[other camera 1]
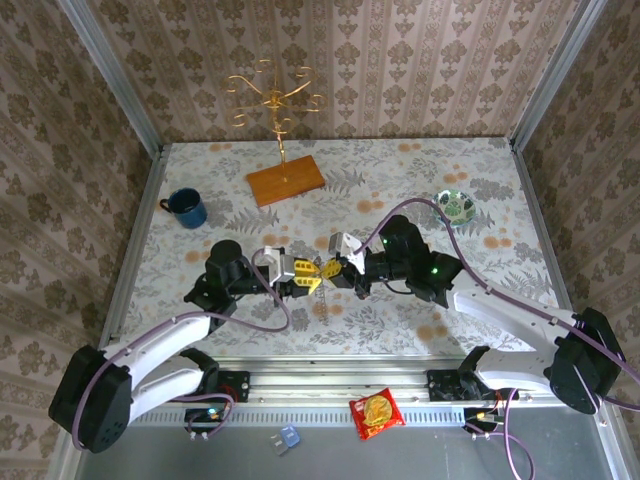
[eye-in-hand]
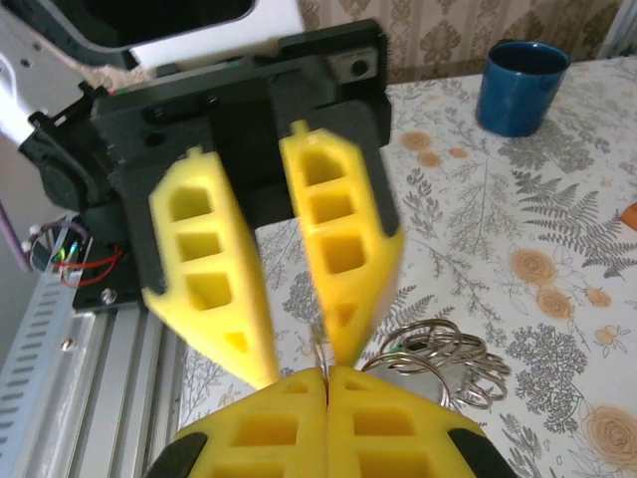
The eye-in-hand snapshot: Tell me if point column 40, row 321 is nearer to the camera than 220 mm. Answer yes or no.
no

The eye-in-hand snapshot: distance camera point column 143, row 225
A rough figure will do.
101 mm

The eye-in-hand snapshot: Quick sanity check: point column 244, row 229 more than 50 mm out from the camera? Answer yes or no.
yes

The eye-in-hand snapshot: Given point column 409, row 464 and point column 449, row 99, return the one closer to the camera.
point column 409, row 464

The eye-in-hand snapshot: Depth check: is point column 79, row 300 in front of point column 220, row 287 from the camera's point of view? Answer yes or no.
no

